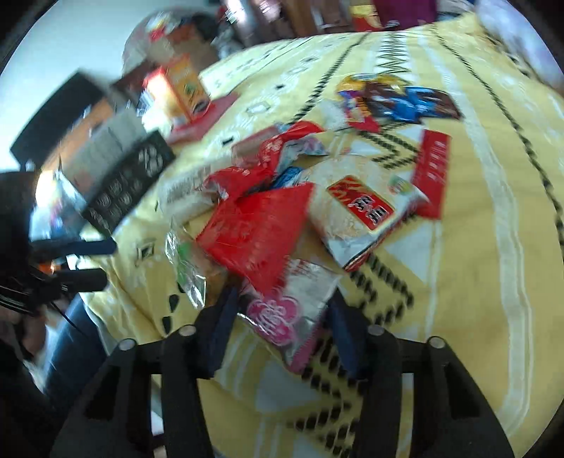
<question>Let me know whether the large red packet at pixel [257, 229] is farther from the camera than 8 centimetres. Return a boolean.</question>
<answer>true</answer>
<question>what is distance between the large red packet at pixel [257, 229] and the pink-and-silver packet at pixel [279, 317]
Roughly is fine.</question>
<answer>Close to 5 centimetres.</answer>
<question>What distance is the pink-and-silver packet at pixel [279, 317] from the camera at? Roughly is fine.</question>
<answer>Approximately 11 centimetres.</answer>
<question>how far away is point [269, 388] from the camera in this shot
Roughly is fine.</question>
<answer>10 centimetres, roughly.</answer>
